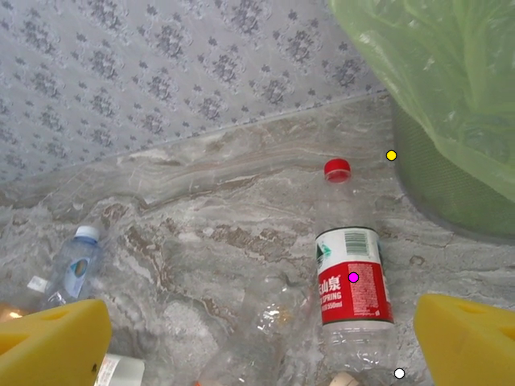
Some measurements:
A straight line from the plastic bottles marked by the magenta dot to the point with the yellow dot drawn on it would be 0.206 metres long.
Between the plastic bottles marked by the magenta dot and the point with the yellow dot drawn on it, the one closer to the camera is the plastic bottles marked by the magenta dot.
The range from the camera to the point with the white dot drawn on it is 0.289 metres.
